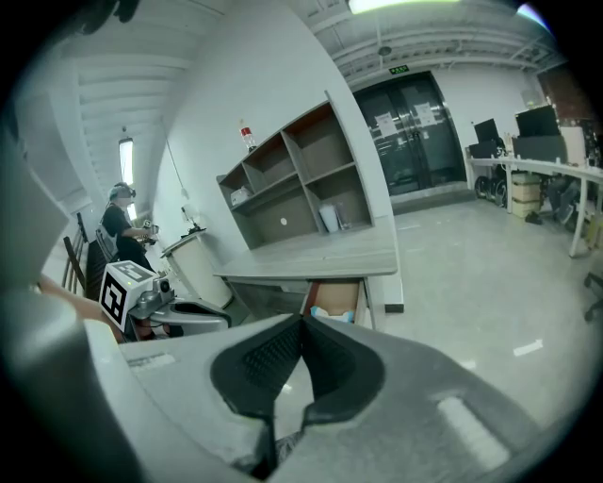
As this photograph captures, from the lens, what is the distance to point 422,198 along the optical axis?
240.9 cm

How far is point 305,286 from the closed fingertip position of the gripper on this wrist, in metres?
0.433

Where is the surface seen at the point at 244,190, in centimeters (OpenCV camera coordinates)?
(-40.6, -36.6, 91.3)

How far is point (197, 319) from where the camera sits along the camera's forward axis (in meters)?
0.144

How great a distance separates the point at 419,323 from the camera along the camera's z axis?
69.2 cm

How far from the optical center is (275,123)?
652 mm

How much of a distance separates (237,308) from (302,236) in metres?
0.922

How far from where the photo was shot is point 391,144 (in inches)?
91.98

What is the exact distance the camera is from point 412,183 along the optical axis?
8.072 feet

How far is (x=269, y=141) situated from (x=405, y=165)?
3108 mm

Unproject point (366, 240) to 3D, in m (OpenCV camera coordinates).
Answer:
(0.232, -0.010, 0.490)

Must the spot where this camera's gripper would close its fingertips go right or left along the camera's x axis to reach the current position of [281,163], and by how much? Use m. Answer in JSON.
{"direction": "left", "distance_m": 0.119}

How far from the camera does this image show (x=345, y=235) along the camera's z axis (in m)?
0.613

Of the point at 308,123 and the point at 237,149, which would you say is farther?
the point at 237,149

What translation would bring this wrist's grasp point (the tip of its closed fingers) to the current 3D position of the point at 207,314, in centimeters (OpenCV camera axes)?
(-12.6, 4.7, 5.8)

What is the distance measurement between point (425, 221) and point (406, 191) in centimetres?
114.6

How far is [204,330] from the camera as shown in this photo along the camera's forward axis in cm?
14.1

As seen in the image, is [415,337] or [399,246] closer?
[415,337]

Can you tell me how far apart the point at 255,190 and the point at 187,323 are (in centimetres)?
78.8

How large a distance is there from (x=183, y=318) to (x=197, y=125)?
1.631m

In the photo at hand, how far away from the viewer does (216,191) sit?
1.140 meters

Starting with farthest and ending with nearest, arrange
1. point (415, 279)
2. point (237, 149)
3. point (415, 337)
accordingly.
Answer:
point (415, 279)
point (237, 149)
point (415, 337)

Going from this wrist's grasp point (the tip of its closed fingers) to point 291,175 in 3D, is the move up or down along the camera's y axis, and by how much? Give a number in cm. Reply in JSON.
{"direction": "up", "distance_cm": 37.5}

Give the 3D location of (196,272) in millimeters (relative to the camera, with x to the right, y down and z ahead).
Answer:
(-976, 269, 1113)

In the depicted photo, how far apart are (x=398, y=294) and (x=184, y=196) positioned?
2.452m

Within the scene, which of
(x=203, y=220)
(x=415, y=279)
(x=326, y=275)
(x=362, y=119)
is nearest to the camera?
(x=326, y=275)
